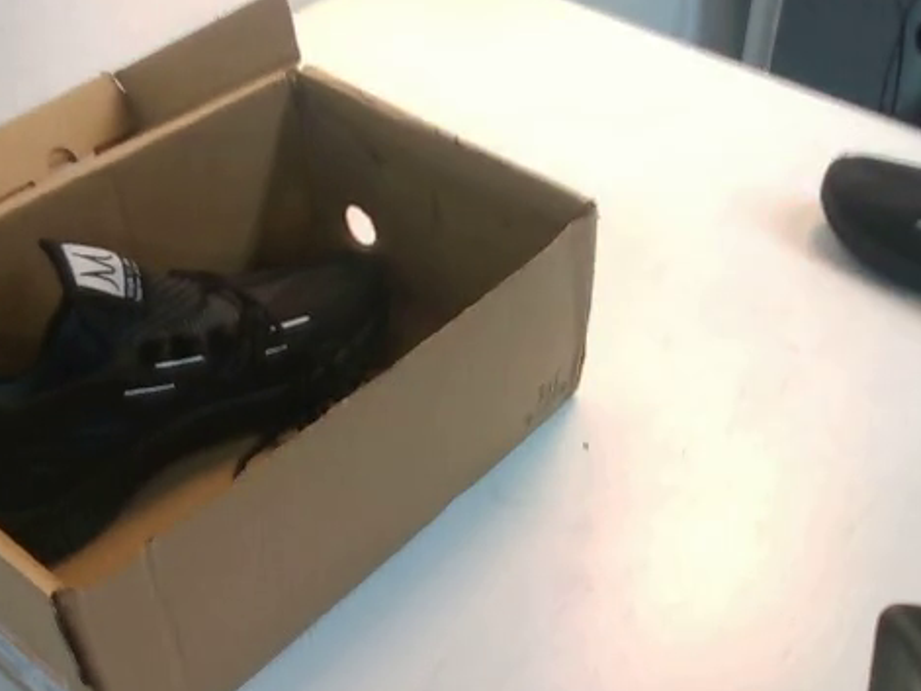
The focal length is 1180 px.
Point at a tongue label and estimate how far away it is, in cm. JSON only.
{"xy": [98, 271], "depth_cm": 55.4}
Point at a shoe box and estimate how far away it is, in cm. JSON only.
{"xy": [225, 157], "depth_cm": 63.4}
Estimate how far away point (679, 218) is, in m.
0.781
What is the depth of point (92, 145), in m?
0.777
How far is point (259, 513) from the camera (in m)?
0.460
